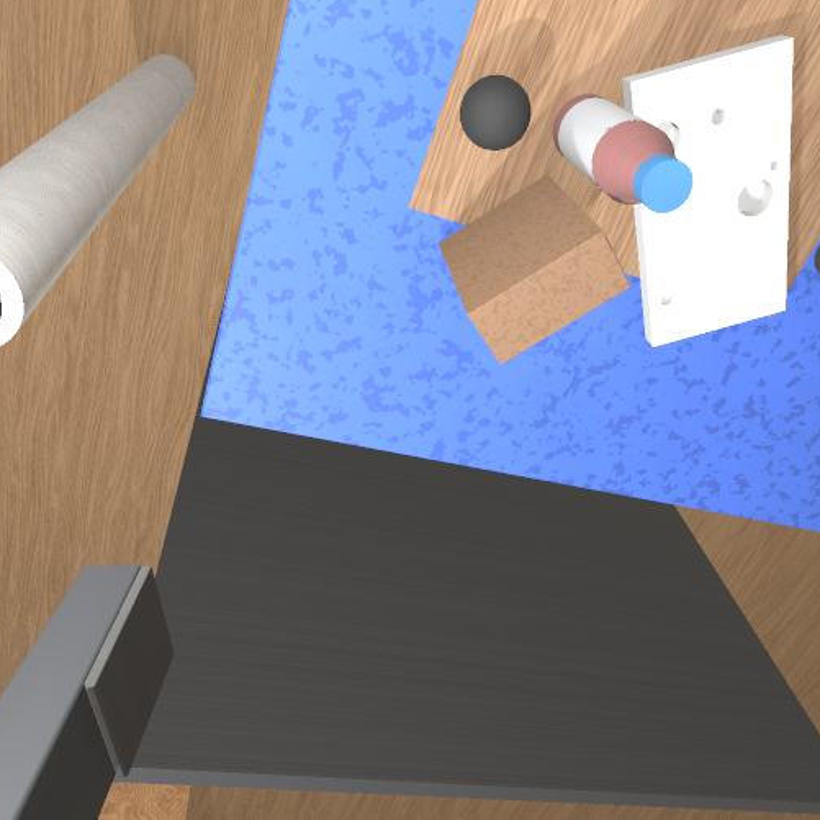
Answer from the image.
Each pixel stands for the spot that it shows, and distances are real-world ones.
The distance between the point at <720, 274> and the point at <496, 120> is 9 in.
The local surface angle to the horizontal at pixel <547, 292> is 0 degrees.
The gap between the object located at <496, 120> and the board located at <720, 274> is 3 in.
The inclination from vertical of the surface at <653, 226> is 90 degrees.
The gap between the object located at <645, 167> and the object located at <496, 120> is 1 in.
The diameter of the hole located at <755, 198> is 1 in.
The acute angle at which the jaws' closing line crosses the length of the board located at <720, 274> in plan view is 77 degrees.
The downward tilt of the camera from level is 56 degrees.
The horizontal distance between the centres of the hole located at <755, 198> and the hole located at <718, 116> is 3 in.
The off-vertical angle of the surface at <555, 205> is 0 degrees.
